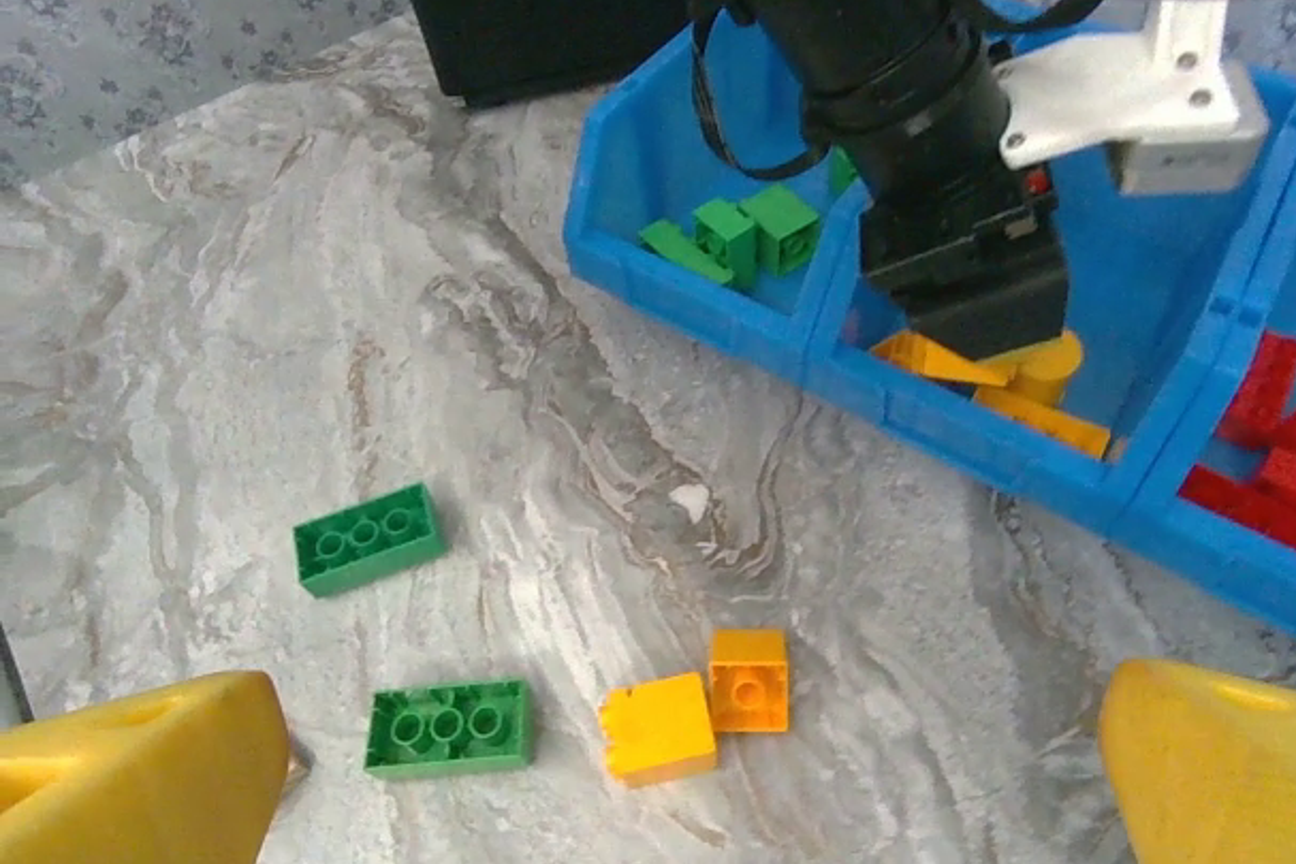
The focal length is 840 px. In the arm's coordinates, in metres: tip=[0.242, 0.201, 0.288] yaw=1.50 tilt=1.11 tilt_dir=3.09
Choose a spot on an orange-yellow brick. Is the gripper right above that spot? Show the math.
Orange-yellow brick: pixel (748, 673)
Going straight down, the gripper lands: below the image
Gap right in the image ≈ 0.011 m
Gap up in the image ≈ 0.093 m
Image right, in the arm's axes = (cos(yaw), sin(yaw)) = (cos(1.50), sin(1.50)) = (0.071, 0.997)
Image up, in the arm's axes = (-sin(yaw), cos(yaw)) = (-0.997, 0.071)
Move = gap right × image right + gap up × image up = 0.011 × (0.071, 0.997) + 0.093 × (-0.997, 0.071) = (-0.092, 0.018) m
New position = tip + move = (0.242, 0.201) + (-0.092, 0.018) = (0.150, 0.219) m
Length of the move = √((-0.092)² + 0.018²) = 0.094 m
Lined up (within 0.02 m)? 0.094 ≥ 0.02, so no
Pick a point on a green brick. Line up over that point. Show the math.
Green brick: pixel (472, 726)
Going straight down, the gripper lands: below the image
Gap right in the image ≈ -0.102 m
Gap up in the image ≈ 0.075 m
Image right, in the arm's axes = (cos(yaw), sin(yaw)) = (cos(1.50), sin(1.50)) = (0.071, 0.997)
Image up, in the arm's axes = (-sin(yaw), cos(yaw)) = (-0.997, 0.071)
Move = gap right × image right + gap up × image up = -0.102 × (0.071, 0.997) + 0.075 × (-0.997, 0.071) = (-0.082, -0.096) m
New position = tip + move = (0.242, 0.201) + (-0.082, -0.096) = (0.160, 0.105) m
Length of the move = √((-0.082)² + (-0.096)²) = 0.126 m
Lined up already (within 0.02 m)? 0.126 ≥ 0.02, so no
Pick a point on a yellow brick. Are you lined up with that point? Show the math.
Yellow brick: pixel (656, 726)
Going straight down, the gripper lands: below the image
Gap right in the image ≈ -0.025 m
Gap up in the image ≈ 0.069 m
Image right, in the arm's axes = (cos(yaw), sin(yaw)) = (cos(1.50), sin(1.50)) = (0.071, 0.997)
Image up, in the arm's axes = (-sin(yaw), cos(yaw)) = (-0.997, 0.071)
Move = gap right × image right + gap up × image up = -0.025 × (0.071, 0.997) + 0.069 × (-0.997, 0.071) = (-0.071, -0.020) m
New position = tip + move = (0.242, 0.201) + (-0.071, -0.020) = (0.171, 0.181) m
Length of the move = √((-0.071)² + (-0.020)²) = 0.074 m
Lined up (within 0.02 m)? 0.074 ≥ 0.02, so no
